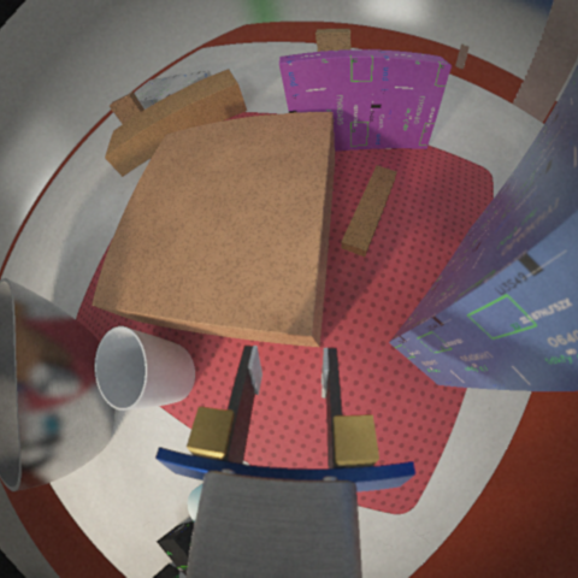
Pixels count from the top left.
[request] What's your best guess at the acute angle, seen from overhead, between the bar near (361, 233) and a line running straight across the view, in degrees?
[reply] 64°.
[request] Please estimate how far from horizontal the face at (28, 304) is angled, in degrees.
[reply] 88°.
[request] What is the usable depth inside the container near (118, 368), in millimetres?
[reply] 65 mm.
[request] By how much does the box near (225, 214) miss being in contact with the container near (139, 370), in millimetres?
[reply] 12 mm.
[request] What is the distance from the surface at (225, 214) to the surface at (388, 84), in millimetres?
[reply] 209 mm.
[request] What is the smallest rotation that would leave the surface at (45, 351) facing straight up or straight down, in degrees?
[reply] 87°.
